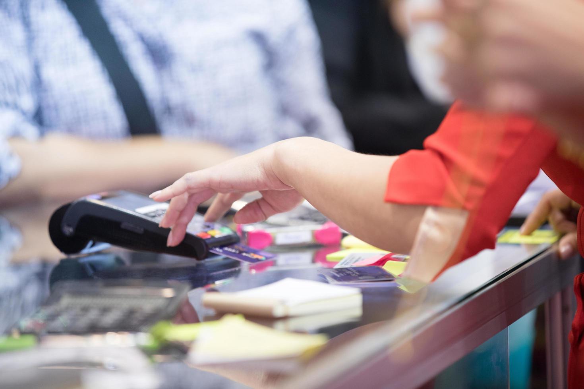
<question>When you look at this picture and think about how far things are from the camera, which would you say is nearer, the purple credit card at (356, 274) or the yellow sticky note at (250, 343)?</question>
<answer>The yellow sticky note</answer>
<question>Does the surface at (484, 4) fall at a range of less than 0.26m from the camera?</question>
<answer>No</answer>
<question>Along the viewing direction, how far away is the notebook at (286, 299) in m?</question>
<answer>0.760m</answer>
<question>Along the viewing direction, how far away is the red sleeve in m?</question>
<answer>0.695m</answer>
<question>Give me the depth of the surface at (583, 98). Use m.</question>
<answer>0.559m</answer>
